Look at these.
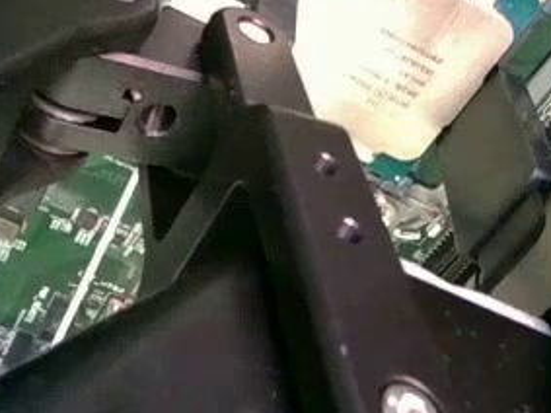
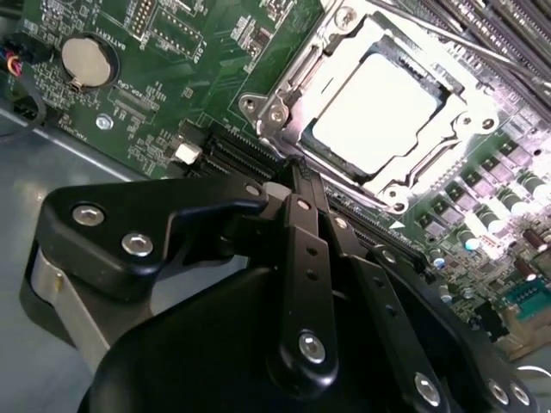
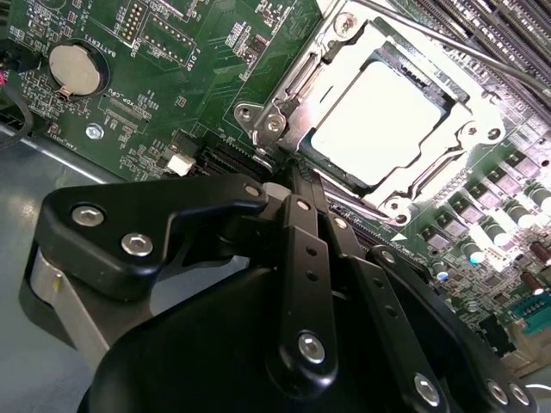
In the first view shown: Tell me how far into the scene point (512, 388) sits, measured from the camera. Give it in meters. 0.08
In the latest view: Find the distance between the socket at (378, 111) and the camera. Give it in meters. 0.14
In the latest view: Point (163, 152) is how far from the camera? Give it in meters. 0.16
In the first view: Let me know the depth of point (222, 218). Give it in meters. 0.09
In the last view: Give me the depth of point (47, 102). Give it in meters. 0.15
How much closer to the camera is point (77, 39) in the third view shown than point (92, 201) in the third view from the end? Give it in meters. 0.06
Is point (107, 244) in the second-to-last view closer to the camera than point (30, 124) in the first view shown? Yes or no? Yes
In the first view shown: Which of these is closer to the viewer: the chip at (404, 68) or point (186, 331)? point (186, 331)
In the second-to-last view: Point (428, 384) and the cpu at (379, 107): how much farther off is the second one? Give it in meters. 0.08
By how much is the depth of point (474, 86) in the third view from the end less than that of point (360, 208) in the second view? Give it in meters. 0.04
